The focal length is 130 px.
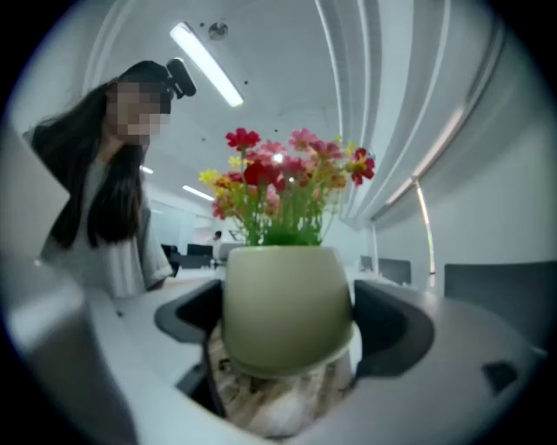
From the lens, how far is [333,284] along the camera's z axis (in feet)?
0.213

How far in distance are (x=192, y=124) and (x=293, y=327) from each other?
9.317ft

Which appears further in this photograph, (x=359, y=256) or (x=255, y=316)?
(x=359, y=256)

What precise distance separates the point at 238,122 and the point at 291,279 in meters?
2.496

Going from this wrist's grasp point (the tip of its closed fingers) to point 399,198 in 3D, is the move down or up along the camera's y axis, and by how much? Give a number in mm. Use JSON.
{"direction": "up", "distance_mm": 326}

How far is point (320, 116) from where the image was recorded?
1620mm

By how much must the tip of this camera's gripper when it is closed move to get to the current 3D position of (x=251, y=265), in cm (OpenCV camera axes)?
(-0.7, -3.0, -4.2)

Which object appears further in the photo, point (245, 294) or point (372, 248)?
point (372, 248)

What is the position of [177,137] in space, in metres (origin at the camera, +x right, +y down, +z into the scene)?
(-2.003, -1.630, 1.937)

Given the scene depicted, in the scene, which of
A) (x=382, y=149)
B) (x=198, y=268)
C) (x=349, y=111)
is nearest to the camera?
(x=349, y=111)

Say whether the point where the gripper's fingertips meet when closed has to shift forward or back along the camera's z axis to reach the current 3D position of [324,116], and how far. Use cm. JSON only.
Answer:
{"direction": "forward", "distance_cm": 148.4}

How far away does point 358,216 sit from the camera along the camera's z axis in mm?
3023

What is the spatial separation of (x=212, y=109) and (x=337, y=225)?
3.695 metres

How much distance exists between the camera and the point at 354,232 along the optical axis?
3.158 metres

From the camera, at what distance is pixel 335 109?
1.440 m

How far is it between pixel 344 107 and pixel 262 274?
40.38 inches

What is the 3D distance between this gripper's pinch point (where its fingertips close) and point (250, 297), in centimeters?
5.0

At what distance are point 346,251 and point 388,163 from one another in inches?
99.54

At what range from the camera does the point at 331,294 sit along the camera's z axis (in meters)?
0.062

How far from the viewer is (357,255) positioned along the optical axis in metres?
2.947

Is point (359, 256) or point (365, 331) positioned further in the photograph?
point (359, 256)

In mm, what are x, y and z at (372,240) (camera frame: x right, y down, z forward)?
(1996, 430, 2495)

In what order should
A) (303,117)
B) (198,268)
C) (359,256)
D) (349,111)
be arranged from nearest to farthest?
1. (349,111)
2. (303,117)
3. (198,268)
4. (359,256)

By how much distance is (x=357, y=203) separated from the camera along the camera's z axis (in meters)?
2.441

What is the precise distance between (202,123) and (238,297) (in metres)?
2.723

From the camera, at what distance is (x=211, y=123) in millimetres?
1776

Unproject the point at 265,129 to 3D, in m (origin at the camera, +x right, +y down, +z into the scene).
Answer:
(-0.241, -1.568, 1.975)
